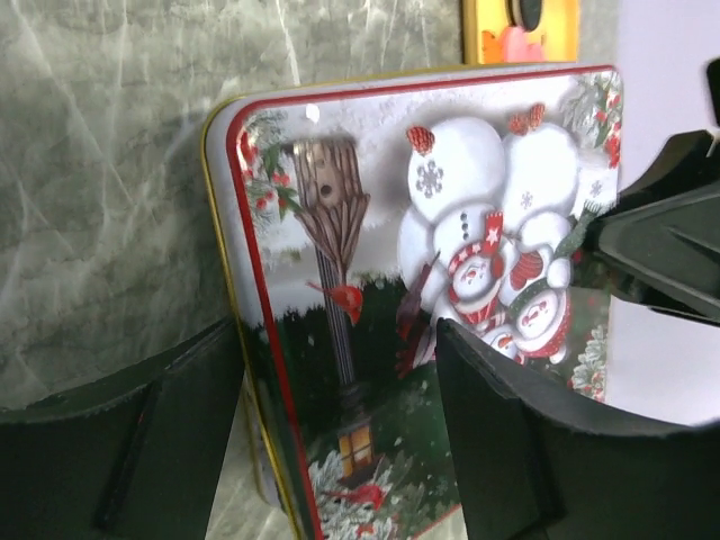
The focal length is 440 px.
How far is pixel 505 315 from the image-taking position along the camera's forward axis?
170 millimetres

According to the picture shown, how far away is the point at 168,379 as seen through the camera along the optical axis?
0.090m

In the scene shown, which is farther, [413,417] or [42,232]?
[413,417]

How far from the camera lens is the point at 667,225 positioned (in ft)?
0.621

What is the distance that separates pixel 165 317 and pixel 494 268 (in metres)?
0.118

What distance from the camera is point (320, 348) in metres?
0.127

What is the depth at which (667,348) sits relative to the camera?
2.421 ft

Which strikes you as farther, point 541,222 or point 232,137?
point 541,222

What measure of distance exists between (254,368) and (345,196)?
0.056m

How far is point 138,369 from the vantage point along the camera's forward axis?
95mm

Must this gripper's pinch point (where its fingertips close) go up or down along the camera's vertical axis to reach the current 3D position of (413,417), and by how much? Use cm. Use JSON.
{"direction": "down", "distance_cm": 3.3}

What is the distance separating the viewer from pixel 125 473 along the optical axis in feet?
0.241

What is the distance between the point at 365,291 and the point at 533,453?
2.91 inches

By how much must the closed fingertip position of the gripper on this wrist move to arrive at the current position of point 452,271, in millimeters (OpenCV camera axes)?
(38, -18, 2)

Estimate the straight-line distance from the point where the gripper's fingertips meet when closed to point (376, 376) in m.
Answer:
0.021

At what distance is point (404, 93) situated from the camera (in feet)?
0.423

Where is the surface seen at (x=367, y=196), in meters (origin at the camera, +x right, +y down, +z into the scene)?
(0.003, -0.022, 0.128)

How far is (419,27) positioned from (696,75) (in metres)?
0.602

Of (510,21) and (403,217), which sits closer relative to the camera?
(403,217)

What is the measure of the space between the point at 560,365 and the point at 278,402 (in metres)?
0.136

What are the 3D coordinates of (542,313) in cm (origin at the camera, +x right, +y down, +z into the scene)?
(7.7, 1.7, 18.3)

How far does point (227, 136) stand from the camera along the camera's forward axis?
10.5cm

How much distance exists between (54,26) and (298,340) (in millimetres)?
107

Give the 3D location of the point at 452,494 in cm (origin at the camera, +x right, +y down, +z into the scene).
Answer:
(3.7, 8.7, 17.2)

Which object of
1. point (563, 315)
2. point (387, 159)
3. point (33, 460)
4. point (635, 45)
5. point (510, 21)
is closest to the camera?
point (33, 460)

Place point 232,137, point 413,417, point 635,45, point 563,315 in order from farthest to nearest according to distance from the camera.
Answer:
point 635,45, point 563,315, point 413,417, point 232,137

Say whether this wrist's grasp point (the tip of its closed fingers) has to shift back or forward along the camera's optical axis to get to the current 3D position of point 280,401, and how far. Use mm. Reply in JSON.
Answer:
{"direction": "back", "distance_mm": 25}
